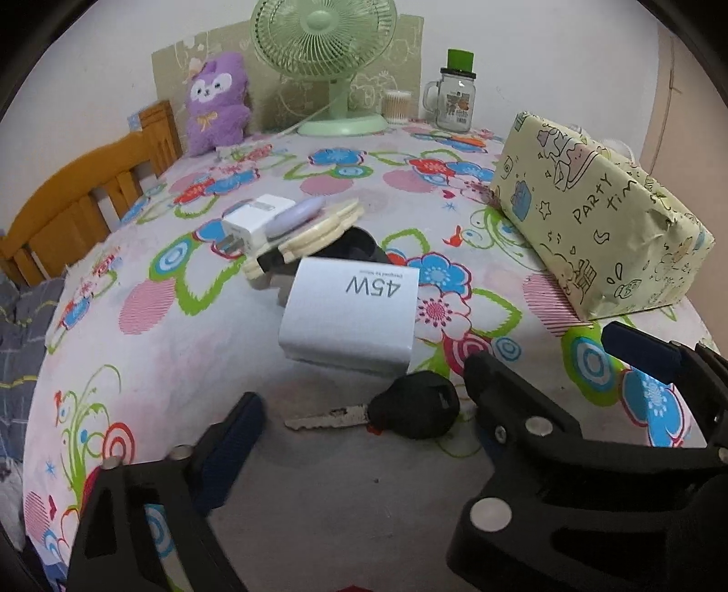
Prompt: Which would the camera see as farther away: point (244, 308) or point (231, 370)?
Response: Point (244, 308)

Prompt: Is point (344, 557) at less than 1 inch from the camera?
Response: Nope

Prompt: Please determine whether point (184, 216) is closer to the camera than point (386, 298).
Response: Nope

Prompt: Compute the norm of the vector from point (184, 216) to point (386, 298). Measure in inches.
Response: Roughly 10.0 inches

Prompt: Taking depth into account, what's the distance between point (244, 308) and point (450, 508)? Measure in inches.
Response: Roughly 5.8 inches

Prompt: Tell me how far into the scene point (450, 508) sits, measured from the camera. Measure in inches.
Response: Roughly 3.5 inches

Prompt: I'd like the distance from the camera to point (360, 302). Measure in inches.
Response: Roughly 4.6 inches

Prompt: If I drew a straight line from point (344, 557) to point (231, 370), how long would it be? Measure in inches.
Response: Roughly 4.0 inches

